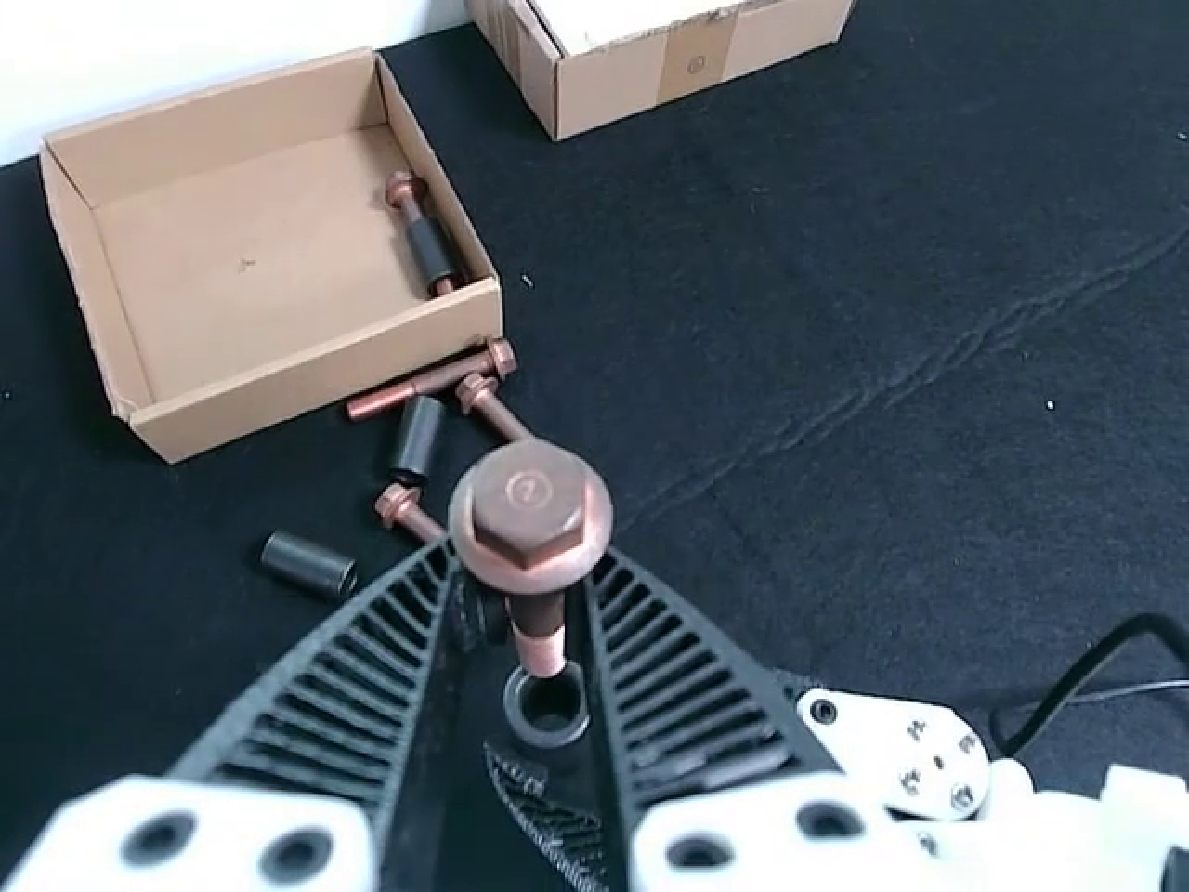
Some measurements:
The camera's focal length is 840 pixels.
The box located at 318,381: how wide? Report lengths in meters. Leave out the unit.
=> 0.158
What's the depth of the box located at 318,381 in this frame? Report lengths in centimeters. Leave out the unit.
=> 34.4
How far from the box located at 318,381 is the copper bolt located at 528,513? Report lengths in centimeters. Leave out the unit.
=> 26.2
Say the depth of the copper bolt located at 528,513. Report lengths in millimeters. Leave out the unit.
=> 107
